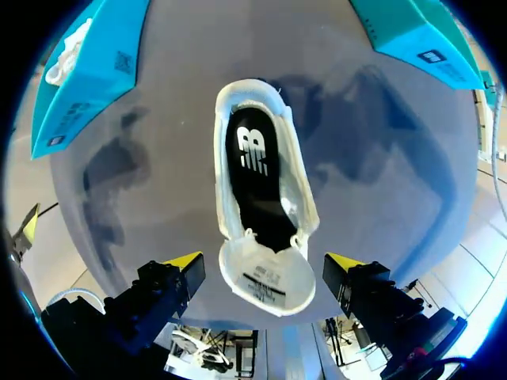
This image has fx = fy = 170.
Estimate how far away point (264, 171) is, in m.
0.191
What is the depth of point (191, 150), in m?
0.215
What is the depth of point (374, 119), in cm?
20.1
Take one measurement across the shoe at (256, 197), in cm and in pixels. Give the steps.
Real size ≈ 8.1 cm
Edges: (216, 200), (312, 195)
Size in pixels = √((312 - 216)² + (200 - 195)²) = 96 px
